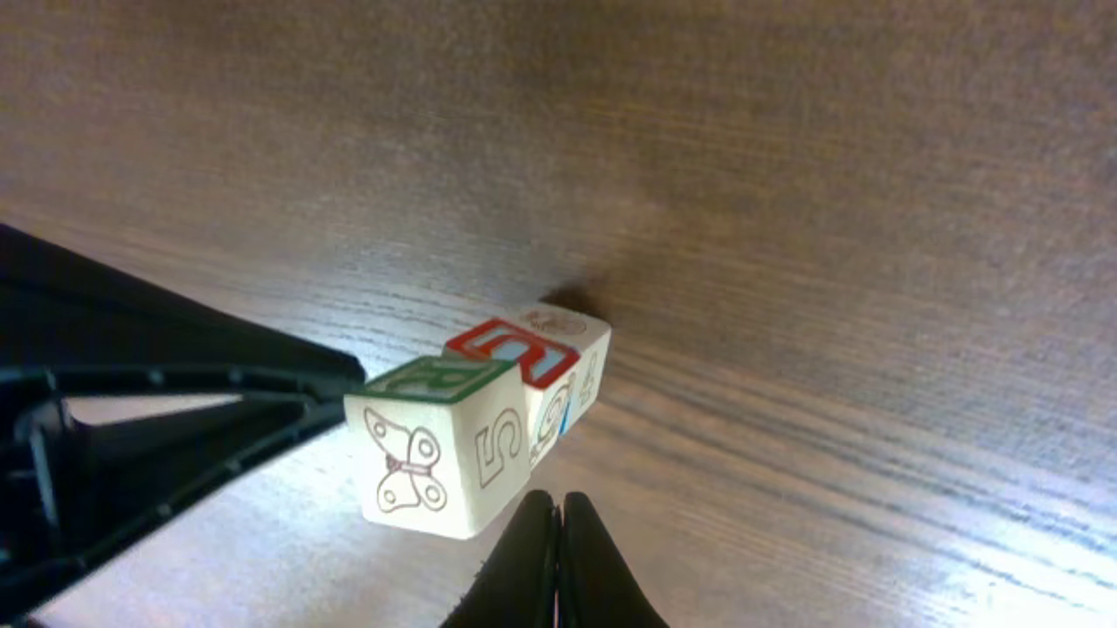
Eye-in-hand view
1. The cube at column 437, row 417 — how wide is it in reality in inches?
1.5 inches.
